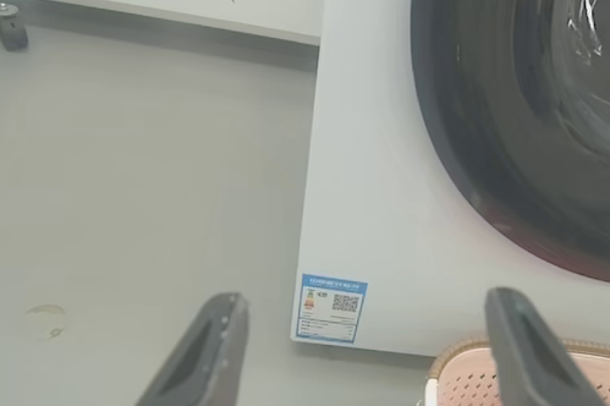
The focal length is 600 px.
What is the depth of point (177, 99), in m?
1.079
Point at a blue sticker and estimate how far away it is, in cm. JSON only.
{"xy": [329, 307], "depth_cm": 66.2}
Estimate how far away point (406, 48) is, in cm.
43.0
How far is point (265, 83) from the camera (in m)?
1.163
